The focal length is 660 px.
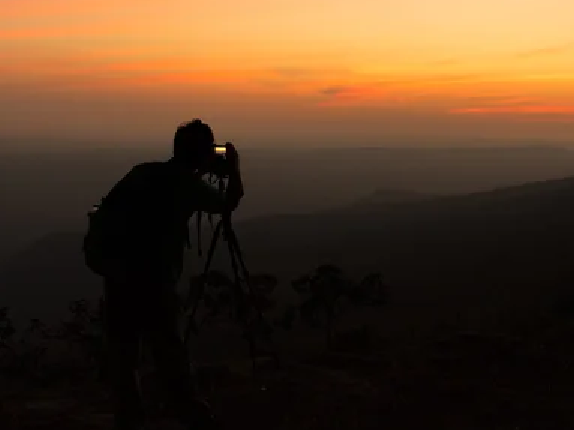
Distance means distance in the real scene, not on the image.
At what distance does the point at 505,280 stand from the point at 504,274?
2753 millimetres

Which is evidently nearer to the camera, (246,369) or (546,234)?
(246,369)

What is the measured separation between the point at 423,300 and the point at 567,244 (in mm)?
13365

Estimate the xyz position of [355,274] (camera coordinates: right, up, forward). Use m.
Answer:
(7.94, -6.93, 75.56)

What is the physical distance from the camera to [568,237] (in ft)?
185

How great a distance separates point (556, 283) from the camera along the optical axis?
37.4 m

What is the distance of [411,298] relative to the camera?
180 ft

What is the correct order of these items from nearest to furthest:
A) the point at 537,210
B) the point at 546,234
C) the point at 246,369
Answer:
the point at 246,369, the point at 546,234, the point at 537,210

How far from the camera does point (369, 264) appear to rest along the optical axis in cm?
7796

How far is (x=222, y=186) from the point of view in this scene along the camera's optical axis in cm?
617

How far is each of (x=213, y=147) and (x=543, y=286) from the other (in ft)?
126

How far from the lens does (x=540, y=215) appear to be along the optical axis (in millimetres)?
73815

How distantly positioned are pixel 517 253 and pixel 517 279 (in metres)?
9.77

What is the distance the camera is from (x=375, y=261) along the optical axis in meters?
77.8

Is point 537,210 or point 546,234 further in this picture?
point 537,210

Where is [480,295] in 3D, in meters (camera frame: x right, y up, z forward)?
(14.40, -6.05, 48.19)

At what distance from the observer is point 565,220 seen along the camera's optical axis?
65111 mm

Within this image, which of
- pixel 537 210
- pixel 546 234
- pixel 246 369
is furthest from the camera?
pixel 537 210

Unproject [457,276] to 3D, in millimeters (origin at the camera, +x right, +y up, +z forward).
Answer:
(15687, -5667, 59530)

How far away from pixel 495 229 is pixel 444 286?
19450 millimetres

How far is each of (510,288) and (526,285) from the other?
1289mm

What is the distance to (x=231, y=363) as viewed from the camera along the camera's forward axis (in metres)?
10.2
